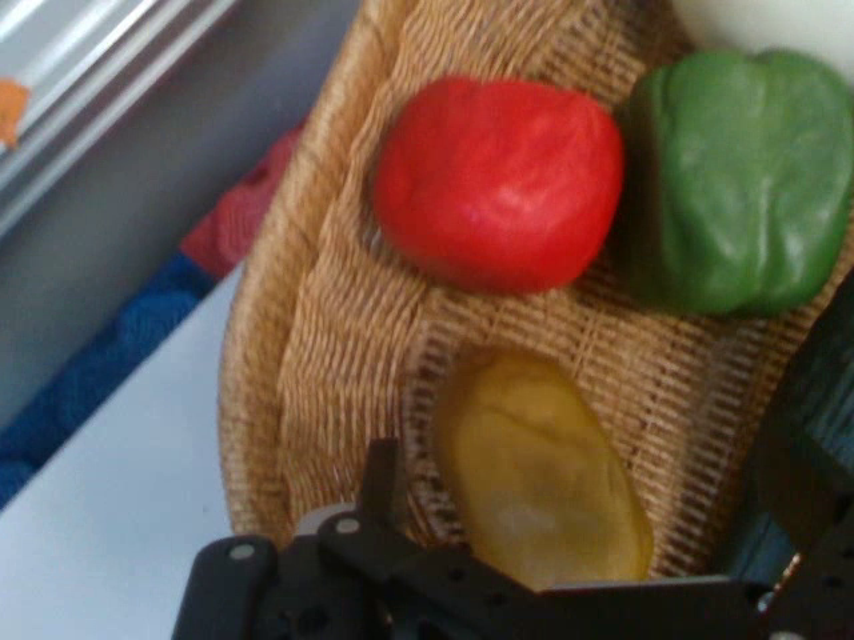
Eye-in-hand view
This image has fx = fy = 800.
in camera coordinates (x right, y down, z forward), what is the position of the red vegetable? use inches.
(0.8, -1.6, 9.0)
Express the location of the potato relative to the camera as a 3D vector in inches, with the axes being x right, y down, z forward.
(1.2, 1.6, 8.5)
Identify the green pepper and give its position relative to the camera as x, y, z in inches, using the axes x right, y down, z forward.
(3.5, -1.6, 9.1)
